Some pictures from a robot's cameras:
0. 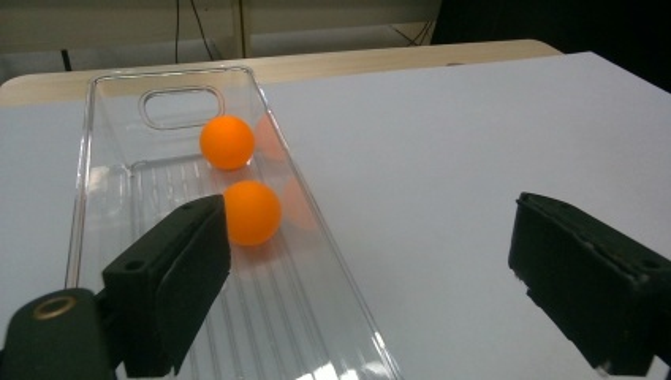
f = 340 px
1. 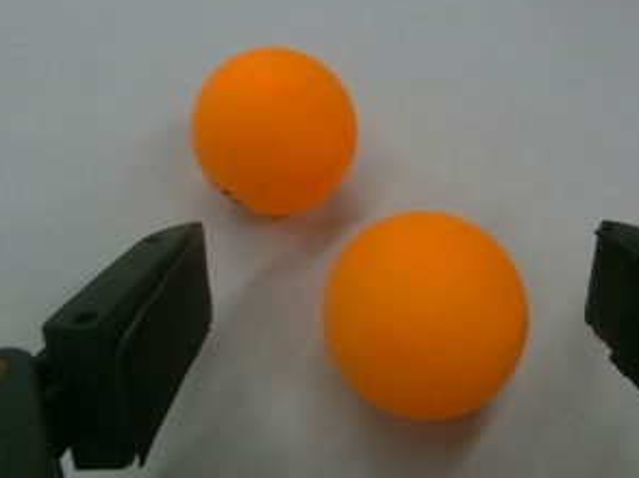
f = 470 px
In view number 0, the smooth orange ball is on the left.
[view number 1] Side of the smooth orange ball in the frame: right.
